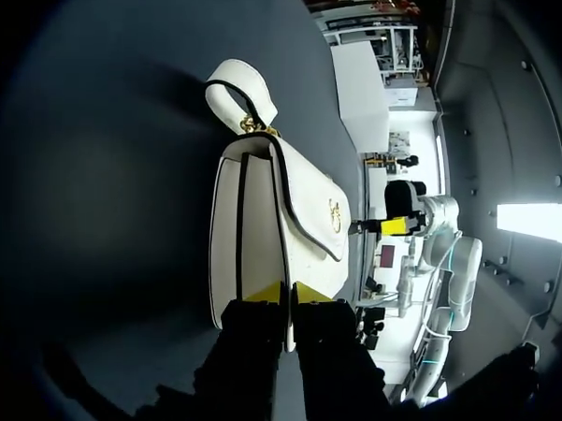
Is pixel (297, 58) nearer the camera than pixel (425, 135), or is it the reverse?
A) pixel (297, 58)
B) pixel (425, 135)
A

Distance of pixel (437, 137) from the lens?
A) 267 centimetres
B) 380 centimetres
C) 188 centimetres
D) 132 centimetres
B

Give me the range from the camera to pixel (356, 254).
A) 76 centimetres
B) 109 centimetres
A

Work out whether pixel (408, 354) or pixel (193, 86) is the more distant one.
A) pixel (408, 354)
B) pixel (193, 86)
A

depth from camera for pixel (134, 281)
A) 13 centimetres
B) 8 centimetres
B

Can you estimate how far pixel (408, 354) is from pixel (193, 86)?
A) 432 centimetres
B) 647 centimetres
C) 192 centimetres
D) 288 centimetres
B

